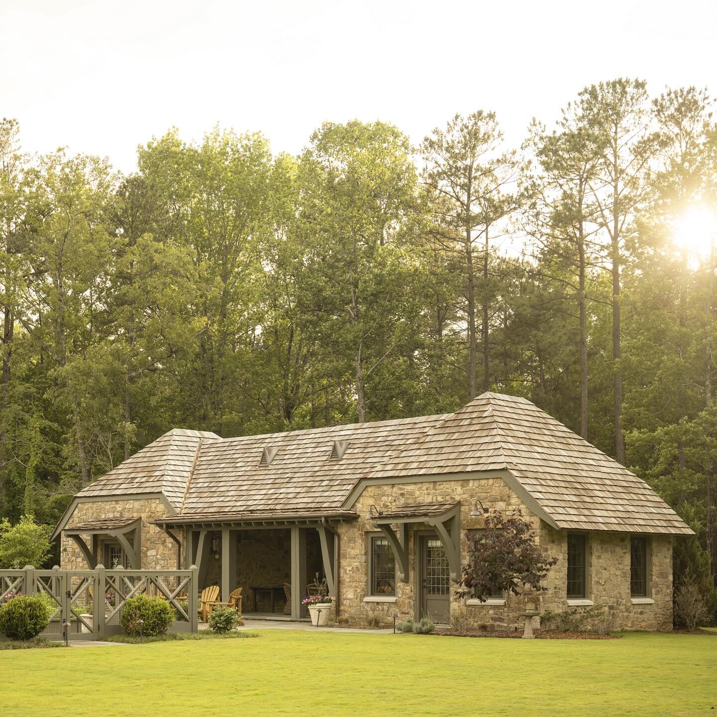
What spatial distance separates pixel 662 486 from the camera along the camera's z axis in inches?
1180

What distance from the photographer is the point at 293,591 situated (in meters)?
24.5

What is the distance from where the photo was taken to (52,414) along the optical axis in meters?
44.0

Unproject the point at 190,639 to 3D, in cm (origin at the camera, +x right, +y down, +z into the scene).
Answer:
(-292, 488, 1806)

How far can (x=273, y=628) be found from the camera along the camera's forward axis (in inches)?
858

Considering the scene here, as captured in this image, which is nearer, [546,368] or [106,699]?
[106,699]

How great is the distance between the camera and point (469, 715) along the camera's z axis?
29.9ft

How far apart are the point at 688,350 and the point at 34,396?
86.2 ft

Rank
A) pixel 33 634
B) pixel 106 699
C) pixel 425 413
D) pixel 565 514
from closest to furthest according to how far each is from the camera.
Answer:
pixel 106 699, pixel 33 634, pixel 565 514, pixel 425 413

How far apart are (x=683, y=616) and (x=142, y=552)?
13766 mm

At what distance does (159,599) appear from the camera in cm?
1811

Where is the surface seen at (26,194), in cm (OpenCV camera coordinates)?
(-1399, -690, 4372)

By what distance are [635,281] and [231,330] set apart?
19.2 m

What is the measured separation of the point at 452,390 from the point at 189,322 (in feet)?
36.6

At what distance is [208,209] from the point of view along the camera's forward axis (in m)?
48.2

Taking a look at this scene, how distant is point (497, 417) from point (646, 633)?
539 cm

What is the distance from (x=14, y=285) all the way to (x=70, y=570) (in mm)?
25843

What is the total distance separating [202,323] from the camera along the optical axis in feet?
140

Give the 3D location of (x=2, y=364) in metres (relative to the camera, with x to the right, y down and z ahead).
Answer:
(-14.87, 0.24, 43.38)

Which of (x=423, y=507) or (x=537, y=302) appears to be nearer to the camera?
(x=423, y=507)

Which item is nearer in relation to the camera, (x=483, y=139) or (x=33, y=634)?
(x=33, y=634)

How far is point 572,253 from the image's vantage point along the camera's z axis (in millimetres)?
38500

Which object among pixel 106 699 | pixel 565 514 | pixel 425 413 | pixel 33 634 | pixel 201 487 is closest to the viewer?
pixel 106 699
